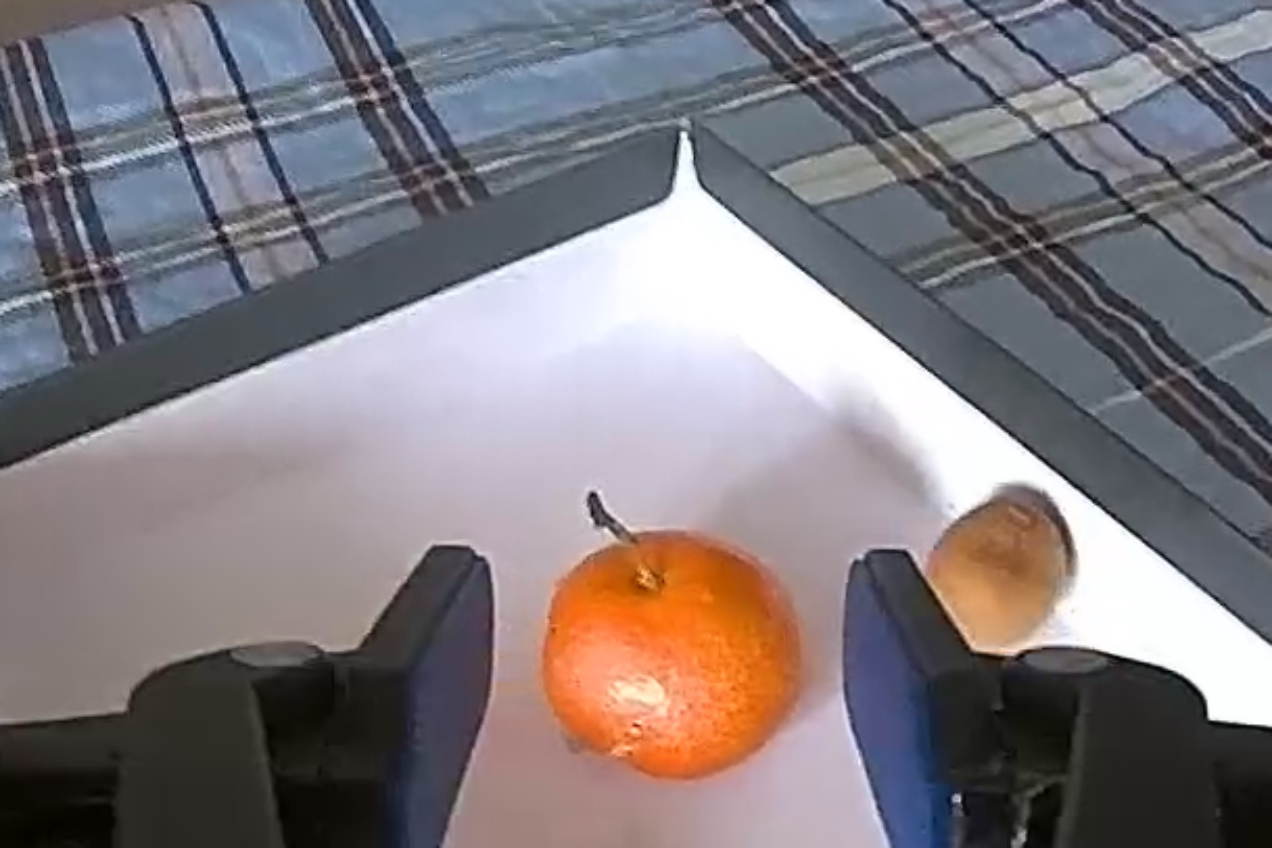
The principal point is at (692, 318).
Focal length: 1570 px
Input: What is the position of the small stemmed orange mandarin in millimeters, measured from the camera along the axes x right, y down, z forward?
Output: (0, 61, 219)
